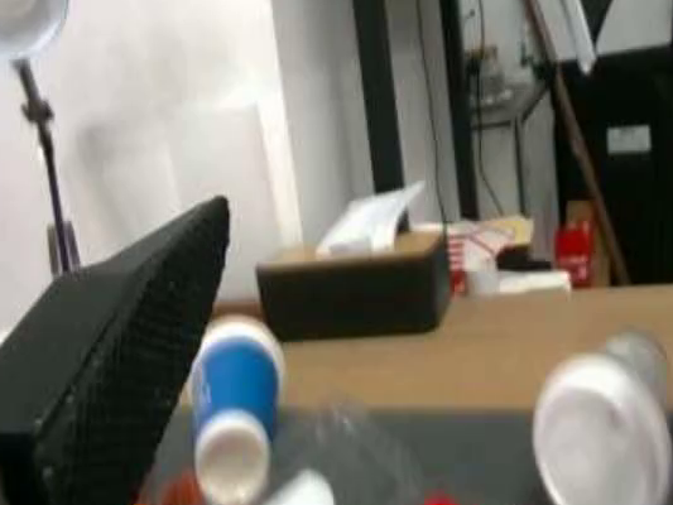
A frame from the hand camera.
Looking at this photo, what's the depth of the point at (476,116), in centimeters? 175.2
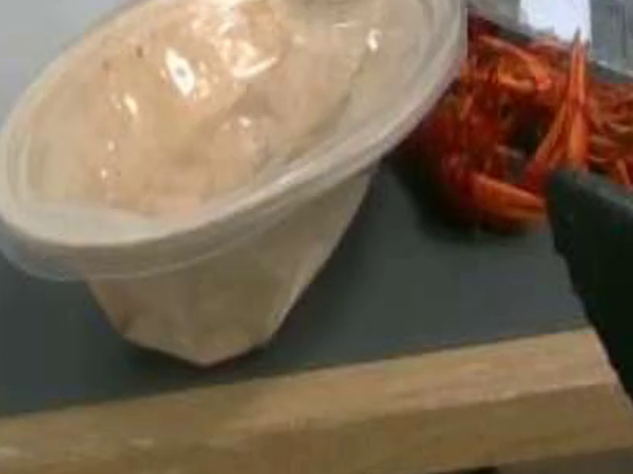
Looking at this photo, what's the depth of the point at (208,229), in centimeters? 19.3
